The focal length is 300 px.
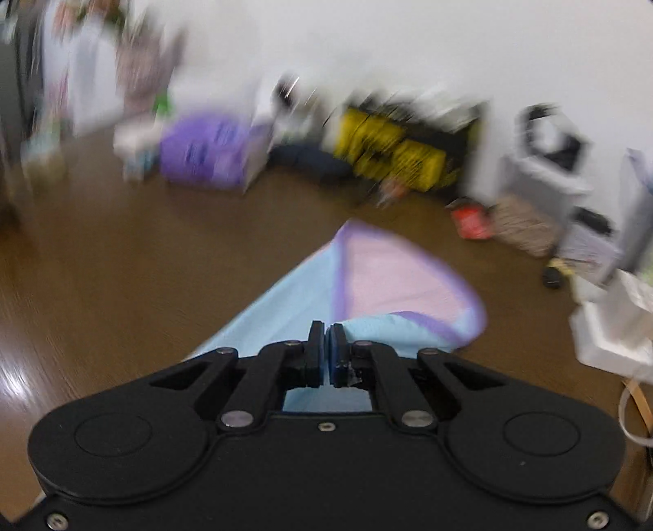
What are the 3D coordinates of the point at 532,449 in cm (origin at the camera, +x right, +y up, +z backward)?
(4.0, -3.7, -4.1)

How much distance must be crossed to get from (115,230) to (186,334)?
7.62 inches

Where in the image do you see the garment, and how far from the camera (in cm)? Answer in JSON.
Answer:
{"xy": [392, 278], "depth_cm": 28.3}

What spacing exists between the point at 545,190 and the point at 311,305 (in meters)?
0.302

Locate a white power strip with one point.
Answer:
(612, 335)

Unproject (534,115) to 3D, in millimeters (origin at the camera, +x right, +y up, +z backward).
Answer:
(256, 175, -283)

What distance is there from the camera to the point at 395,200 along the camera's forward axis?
40.3cm

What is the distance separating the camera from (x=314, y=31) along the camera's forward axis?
16.61 inches

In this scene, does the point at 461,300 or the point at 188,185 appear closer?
the point at 461,300

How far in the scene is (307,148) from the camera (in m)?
0.440

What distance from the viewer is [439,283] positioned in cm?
28.3

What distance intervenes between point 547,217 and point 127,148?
26.11 inches

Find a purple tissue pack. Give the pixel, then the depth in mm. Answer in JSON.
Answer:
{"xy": [204, 151], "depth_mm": 348}

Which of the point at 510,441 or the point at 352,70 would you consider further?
the point at 352,70

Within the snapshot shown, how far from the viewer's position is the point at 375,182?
16.66 inches

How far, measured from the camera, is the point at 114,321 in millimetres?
215

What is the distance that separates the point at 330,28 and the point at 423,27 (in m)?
0.159

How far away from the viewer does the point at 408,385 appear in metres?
0.068

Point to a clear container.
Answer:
(526, 221)

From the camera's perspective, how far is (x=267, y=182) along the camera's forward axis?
40.8 cm

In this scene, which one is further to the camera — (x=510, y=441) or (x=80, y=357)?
(x=80, y=357)
